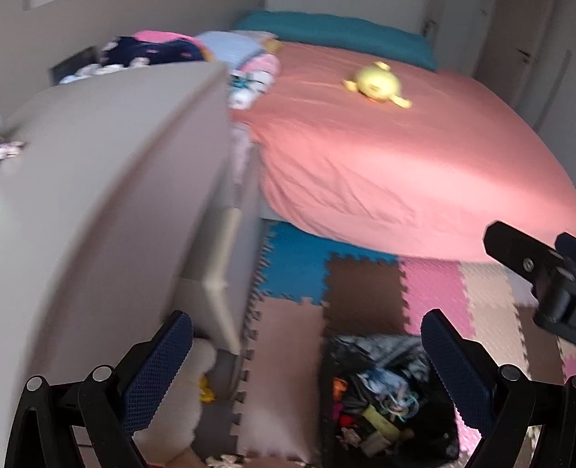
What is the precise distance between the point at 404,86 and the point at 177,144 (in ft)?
4.20

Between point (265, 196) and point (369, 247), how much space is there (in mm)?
420

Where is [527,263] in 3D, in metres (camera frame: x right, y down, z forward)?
(0.101, 0.012, 0.086)

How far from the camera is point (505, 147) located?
0.89 meters

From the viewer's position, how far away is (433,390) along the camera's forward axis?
581 millimetres

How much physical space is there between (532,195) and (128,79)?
1.22 m

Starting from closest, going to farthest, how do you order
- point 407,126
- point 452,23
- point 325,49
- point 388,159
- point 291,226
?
point 388,159 → point 407,126 → point 291,226 → point 325,49 → point 452,23

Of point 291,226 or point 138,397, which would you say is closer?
point 138,397

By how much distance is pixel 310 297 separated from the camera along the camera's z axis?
947 millimetres

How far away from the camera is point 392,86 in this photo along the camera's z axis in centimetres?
93.3

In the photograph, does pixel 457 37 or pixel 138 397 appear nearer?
pixel 138 397

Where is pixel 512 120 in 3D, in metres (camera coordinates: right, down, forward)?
(1.254, -0.663, 1.125)

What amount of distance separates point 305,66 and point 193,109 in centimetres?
110.4

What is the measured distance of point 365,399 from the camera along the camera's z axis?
2.217 feet

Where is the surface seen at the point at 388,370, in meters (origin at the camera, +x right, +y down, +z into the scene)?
(0.281, 0.390, 0.700)

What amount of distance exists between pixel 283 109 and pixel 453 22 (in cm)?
367.4

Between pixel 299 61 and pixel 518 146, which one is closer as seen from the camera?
pixel 518 146

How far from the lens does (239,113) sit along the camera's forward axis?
2.591 feet

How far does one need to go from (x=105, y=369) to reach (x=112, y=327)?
0.497 ft

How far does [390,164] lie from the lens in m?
0.78

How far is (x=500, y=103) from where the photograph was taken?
1319mm

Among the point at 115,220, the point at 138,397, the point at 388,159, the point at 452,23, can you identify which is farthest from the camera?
the point at 452,23

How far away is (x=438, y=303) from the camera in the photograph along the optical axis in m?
0.93
